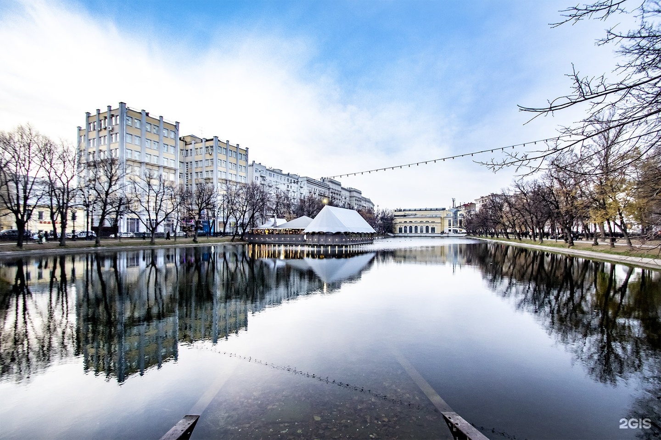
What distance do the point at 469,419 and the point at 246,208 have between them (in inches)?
2367

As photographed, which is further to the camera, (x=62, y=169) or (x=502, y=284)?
(x=62, y=169)

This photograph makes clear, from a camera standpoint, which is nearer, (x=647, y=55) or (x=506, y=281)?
(x=647, y=55)

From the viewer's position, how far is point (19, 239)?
30.1 metres

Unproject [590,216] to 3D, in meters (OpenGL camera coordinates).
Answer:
(28.93, 0.41, -34.62)

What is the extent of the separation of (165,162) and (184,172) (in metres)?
12.3

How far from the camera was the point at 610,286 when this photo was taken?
48.6ft

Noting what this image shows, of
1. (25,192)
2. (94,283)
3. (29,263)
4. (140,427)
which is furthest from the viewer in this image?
(25,192)

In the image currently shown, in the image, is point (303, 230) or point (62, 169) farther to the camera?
point (303, 230)

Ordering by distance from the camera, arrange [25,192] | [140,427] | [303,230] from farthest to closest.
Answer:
[303,230], [25,192], [140,427]

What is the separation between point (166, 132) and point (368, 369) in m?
65.1

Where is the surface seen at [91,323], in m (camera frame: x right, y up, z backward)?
(-6.68, -2.88, -8.66)

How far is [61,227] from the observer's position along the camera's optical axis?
32906mm

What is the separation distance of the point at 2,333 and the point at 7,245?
33801 mm

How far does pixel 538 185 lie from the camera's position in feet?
141

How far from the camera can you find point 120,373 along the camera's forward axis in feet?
19.0

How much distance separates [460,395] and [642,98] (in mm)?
5388

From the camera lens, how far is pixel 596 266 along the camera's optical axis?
23500 millimetres

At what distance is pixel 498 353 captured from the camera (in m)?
6.80

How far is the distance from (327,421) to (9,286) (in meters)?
17.1

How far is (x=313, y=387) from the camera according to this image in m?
5.25

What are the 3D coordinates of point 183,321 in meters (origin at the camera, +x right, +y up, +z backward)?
(-4.24, -2.93, -8.96)

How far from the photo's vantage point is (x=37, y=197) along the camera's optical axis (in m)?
33.8
